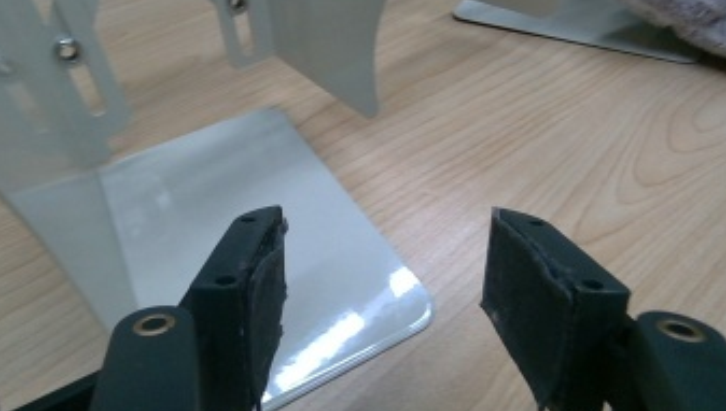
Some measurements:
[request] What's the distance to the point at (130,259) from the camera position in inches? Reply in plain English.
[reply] Roughly 6.4 inches.
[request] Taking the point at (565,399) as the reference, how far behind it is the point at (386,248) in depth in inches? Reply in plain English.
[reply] Around 3.6 inches, I think.
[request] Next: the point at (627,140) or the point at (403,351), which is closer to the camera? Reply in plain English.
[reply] The point at (403,351), it seems.
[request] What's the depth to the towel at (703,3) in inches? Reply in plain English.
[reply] I'd say 9.3 inches.
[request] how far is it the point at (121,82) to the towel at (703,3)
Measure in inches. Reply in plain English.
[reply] My estimate is 11.8 inches.
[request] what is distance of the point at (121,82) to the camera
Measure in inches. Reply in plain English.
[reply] Estimated at 9.8 inches.
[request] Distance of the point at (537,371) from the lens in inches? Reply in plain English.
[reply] Close to 3.2 inches.
